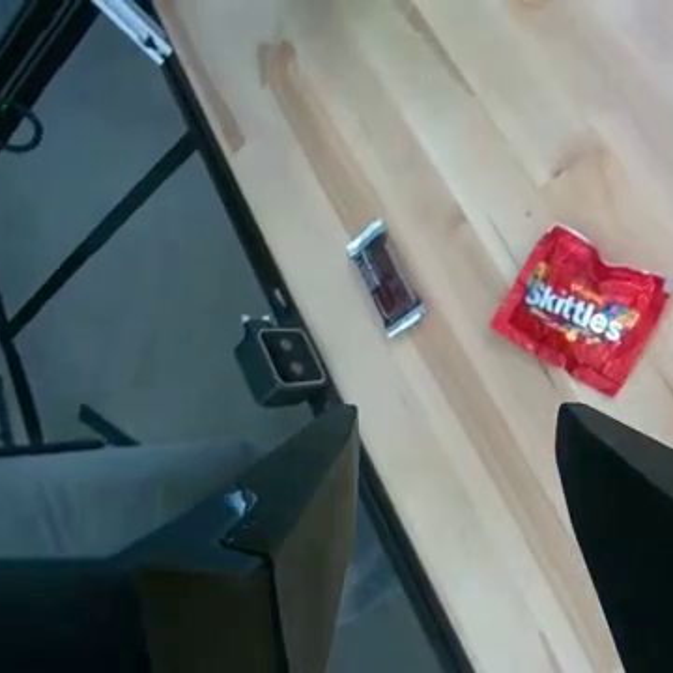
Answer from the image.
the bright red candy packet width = 3.1 in.
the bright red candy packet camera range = 13.1 in.
